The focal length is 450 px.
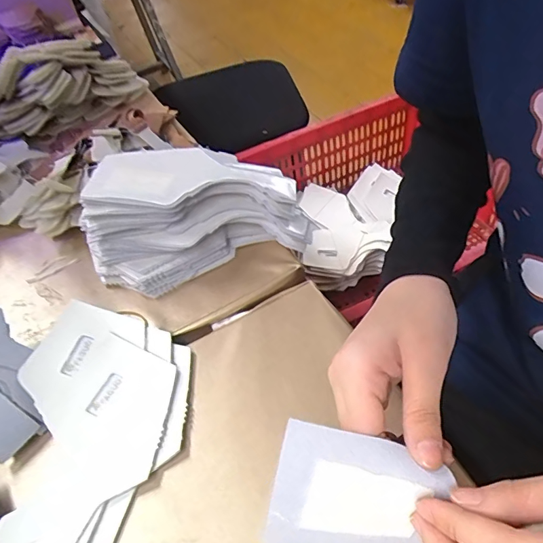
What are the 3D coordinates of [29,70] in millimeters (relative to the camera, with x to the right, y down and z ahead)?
(-302, -250, 590)

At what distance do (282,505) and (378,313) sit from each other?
0.113 m

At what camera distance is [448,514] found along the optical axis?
0.188 meters

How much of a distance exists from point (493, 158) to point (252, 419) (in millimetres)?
241

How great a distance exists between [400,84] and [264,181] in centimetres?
14.4

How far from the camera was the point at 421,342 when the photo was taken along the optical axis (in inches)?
9.07

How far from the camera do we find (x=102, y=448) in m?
0.326

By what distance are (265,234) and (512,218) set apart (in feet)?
0.750

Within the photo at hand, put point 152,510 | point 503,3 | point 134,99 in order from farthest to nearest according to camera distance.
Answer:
1. point 134,99
2. point 152,510
3. point 503,3

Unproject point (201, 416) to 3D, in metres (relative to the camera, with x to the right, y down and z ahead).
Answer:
(-0.052, 0.110, 0.339)

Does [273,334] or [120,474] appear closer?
[120,474]

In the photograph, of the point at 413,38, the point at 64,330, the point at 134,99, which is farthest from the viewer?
the point at 134,99

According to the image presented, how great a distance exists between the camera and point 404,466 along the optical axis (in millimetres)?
211

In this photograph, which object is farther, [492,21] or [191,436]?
[191,436]

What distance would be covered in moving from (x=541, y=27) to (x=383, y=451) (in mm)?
218

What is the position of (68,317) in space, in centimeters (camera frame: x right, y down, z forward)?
(-17.0, 3.9, 38.3)

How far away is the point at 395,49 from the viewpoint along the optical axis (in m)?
2.541

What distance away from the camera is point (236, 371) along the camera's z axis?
36.1 cm

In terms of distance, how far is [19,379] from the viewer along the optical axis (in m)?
0.344

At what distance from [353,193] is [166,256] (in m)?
0.576

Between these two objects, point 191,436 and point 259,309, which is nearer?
point 191,436

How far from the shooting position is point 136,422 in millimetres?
335

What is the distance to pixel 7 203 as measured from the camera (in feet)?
1.644
